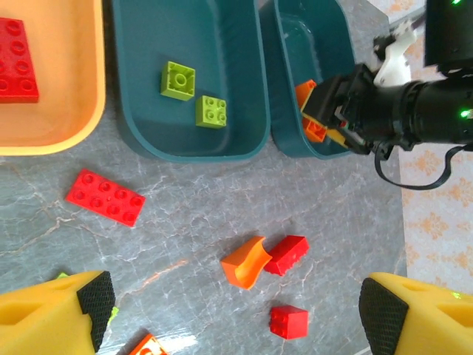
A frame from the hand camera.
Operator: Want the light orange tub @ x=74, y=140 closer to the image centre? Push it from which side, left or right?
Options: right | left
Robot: left
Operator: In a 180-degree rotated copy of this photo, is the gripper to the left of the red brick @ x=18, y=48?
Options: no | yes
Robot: yes
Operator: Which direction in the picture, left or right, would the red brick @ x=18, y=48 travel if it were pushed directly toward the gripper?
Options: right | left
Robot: right
